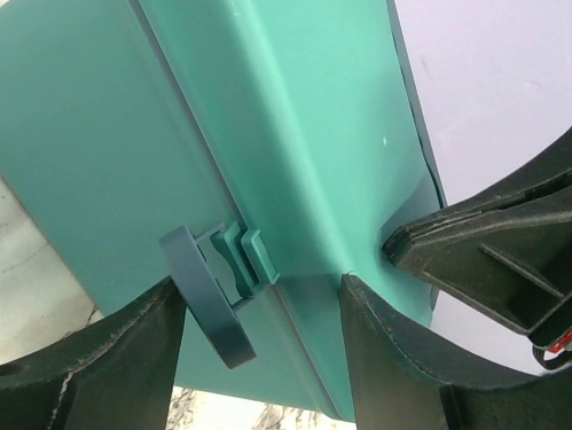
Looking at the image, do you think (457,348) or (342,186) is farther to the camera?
(342,186)

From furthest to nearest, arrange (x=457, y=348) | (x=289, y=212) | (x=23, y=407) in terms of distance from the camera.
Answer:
(x=289, y=212) > (x=457, y=348) > (x=23, y=407)

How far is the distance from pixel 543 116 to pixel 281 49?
54.6cm

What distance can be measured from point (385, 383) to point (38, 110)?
159 millimetres

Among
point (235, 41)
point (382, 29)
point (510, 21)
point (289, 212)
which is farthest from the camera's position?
point (510, 21)

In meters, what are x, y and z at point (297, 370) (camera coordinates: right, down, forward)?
(0.005, 0.067, 0.192)

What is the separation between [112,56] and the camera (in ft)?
0.460

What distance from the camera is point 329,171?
15.3 cm

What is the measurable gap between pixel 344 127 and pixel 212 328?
87 mm

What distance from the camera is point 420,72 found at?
2.040 feet

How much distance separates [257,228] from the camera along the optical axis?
6.10 inches

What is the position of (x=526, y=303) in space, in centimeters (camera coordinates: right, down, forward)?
(10.8, 4.0, 19.9)

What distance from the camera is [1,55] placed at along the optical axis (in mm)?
166

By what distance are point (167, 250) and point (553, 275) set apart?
0.543ft

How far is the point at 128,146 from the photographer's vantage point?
6.26 inches

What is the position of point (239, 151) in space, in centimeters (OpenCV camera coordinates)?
(-1.5, -2.0, 14.1)

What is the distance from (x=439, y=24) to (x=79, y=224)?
0.553 metres

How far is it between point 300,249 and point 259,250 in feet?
0.046

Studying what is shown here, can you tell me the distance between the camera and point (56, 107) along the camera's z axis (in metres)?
0.165

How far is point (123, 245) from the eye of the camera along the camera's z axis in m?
0.195

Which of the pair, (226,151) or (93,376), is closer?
(93,376)

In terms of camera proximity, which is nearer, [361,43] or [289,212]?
[289,212]

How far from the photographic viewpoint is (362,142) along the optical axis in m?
0.179
